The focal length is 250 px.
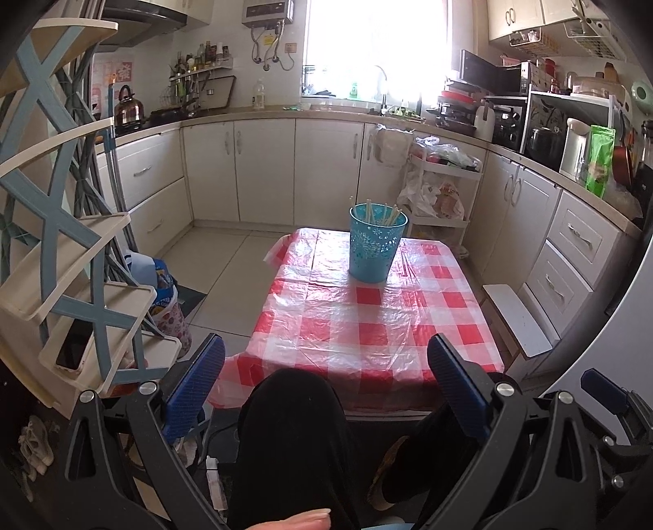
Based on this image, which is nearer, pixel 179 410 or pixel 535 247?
pixel 179 410

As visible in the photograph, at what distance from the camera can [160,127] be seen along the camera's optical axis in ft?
3.385

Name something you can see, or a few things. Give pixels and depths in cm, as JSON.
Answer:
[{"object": "utensil holder", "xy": [378, 245], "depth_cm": 53.7}, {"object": "red-checked tablecloth", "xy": [367, 322], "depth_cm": 49.7}]

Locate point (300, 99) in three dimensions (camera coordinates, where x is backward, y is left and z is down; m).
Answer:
(-1.584, 0.182, -1.240)

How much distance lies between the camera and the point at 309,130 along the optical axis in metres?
1.242

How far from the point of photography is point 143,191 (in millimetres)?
1052

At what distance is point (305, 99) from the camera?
158.9cm

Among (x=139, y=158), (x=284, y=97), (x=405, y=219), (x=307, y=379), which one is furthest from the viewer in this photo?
(x=284, y=97)

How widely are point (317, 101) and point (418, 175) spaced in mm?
1056

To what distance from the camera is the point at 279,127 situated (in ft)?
4.073

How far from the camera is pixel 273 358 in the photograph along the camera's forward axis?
0.404m

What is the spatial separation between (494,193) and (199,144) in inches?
69.54

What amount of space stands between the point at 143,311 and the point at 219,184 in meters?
1.294

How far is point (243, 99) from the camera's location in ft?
5.107

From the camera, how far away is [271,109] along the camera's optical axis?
1553 millimetres

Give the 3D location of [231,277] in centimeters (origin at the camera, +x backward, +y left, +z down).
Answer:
(-125.6, 49.1, 6.7)

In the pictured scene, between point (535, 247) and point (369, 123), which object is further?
point (369, 123)

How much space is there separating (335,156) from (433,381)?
1249 mm
